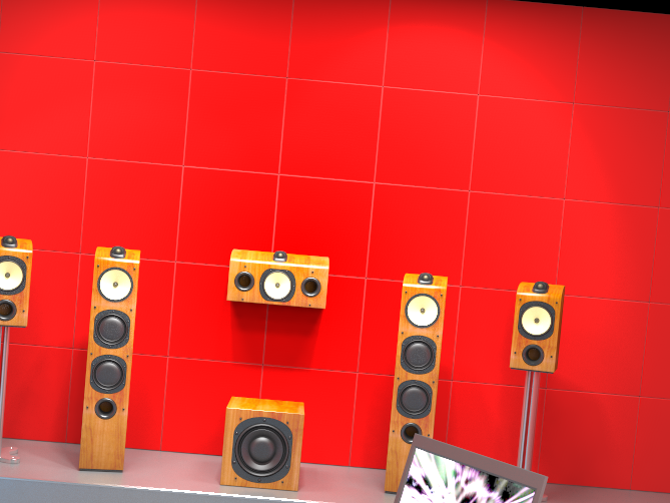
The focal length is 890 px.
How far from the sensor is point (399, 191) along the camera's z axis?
468 cm

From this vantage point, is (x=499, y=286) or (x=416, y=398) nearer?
(x=416, y=398)

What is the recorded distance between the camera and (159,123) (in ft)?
15.2

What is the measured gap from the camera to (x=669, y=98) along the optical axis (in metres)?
4.75

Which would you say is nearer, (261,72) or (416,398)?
(416,398)

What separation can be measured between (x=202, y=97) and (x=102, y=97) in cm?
52

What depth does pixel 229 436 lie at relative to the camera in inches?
158

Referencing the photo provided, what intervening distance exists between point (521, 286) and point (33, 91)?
2.66 meters

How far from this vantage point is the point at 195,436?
461 cm

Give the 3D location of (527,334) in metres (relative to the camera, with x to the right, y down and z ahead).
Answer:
(0.89, 0.39, 4.15)

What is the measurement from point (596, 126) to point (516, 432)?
1654mm

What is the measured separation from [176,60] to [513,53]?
175cm

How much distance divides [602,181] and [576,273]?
49 cm

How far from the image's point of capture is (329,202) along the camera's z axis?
15.3ft

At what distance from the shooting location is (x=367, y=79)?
468cm

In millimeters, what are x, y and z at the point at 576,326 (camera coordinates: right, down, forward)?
(1270, 395, 4711)

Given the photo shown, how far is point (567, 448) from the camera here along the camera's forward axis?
15.4ft

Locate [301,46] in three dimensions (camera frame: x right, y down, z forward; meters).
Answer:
(-0.17, -1.06, 4.67)

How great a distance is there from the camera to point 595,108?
4.73 meters

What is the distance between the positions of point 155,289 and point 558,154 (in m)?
2.22
